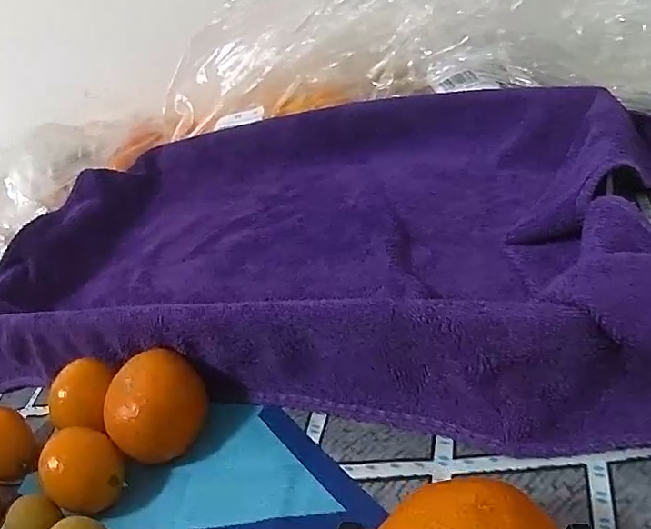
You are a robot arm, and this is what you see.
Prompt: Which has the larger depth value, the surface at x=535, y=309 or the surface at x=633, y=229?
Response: surface at x=633, y=229

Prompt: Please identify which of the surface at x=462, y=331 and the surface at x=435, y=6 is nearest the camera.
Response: surface at x=462, y=331

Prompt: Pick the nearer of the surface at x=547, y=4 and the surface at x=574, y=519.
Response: surface at x=574, y=519

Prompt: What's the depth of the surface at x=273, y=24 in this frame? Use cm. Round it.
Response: 44

